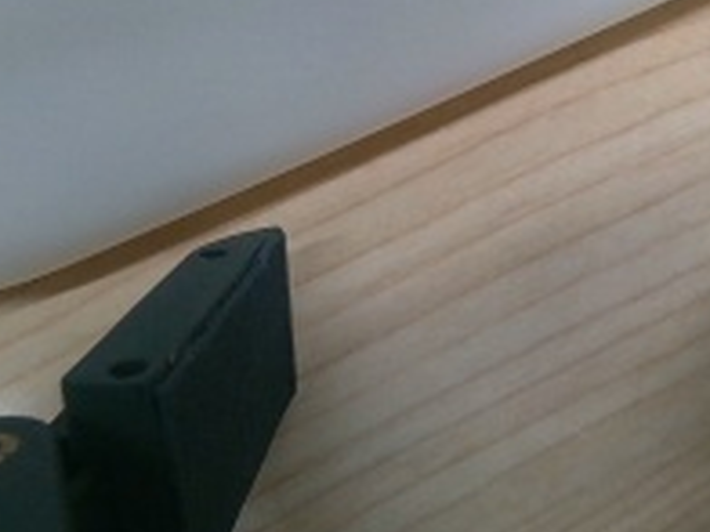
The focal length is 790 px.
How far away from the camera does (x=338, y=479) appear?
10.1 cm

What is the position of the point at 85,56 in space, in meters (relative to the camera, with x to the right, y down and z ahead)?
(-0.028, -0.022, 0.088)

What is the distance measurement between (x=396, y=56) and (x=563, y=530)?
6.4cm

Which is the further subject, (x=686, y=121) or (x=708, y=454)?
(x=686, y=121)

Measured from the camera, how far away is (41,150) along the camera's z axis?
9.6 cm

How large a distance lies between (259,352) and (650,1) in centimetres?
8.1

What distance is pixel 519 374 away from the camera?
0.340ft

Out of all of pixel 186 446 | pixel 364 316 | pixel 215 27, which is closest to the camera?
pixel 186 446

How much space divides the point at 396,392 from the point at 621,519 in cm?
3.3

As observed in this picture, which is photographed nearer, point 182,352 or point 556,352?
point 182,352

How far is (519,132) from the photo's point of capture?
0.121m

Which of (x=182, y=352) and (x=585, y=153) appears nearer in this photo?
(x=182, y=352)

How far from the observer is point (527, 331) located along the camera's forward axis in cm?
10.6

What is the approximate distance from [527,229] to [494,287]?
0.035 ft

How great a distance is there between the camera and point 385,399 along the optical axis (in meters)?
0.105

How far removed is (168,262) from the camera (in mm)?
117

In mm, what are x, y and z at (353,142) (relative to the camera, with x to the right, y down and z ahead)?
(0, -19, 124)

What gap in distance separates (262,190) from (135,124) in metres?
0.029

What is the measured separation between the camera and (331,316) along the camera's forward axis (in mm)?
112

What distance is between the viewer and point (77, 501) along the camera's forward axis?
6.6 cm

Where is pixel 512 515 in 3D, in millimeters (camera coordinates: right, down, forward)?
(20, 31, 96)

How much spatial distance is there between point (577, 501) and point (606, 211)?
4.2 cm

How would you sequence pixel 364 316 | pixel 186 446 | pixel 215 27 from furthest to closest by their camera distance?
pixel 364 316, pixel 215 27, pixel 186 446
